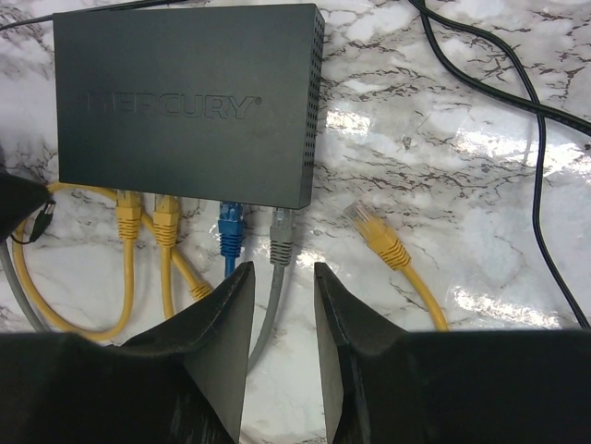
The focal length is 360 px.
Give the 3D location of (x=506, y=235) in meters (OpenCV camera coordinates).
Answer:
(0.107, 0.006, 0.185)

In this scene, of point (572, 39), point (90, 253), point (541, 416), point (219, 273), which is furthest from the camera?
point (90, 253)

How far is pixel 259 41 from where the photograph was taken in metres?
0.179

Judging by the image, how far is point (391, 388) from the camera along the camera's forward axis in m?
0.040

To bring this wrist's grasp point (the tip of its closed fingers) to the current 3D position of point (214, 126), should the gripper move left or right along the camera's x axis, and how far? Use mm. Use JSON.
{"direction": "left", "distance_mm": 38}

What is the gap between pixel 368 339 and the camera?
0.073 meters

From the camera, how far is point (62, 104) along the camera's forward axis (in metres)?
0.216

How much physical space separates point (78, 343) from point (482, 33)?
0.667 feet

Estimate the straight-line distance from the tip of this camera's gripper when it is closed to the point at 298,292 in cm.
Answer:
7.7

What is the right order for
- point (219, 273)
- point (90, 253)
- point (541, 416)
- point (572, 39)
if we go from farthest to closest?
point (90, 253) > point (219, 273) > point (572, 39) > point (541, 416)

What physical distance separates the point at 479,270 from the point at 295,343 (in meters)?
0.117

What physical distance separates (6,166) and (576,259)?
376mm

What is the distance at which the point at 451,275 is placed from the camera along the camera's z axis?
0.643 feet

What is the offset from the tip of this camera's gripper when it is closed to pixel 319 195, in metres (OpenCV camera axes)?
(0.019, -0.036, 0.060)

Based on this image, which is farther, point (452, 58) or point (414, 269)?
point (414, 269)

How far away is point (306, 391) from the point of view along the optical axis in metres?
0.232

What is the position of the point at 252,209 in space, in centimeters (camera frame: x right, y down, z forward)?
(-2.8, -0.9, 22.2)

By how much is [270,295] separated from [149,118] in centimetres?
12.3

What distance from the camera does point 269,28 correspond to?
6.94 inches

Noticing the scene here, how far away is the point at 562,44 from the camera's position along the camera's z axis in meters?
0.166

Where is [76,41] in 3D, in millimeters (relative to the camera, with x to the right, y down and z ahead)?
(-128, -105, 207)

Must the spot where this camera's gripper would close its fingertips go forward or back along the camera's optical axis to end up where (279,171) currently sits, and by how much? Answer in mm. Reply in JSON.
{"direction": "forward", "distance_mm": 37}

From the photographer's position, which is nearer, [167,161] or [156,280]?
[167,161]

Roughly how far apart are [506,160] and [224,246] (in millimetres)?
157

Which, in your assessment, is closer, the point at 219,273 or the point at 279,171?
the point at 279,171

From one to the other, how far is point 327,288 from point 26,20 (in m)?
0.283

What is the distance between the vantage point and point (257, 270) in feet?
0.745
